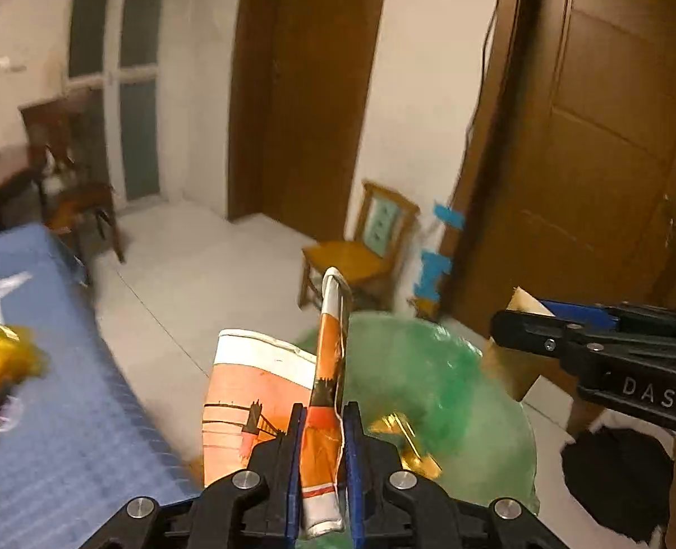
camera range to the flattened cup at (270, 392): 5 inches
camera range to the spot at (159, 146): 79 inches
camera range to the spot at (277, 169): 75 inches
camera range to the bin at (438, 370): 13 inches
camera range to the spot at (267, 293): 58 inches
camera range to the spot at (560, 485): 33 inches
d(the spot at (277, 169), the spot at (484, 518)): 79 inches
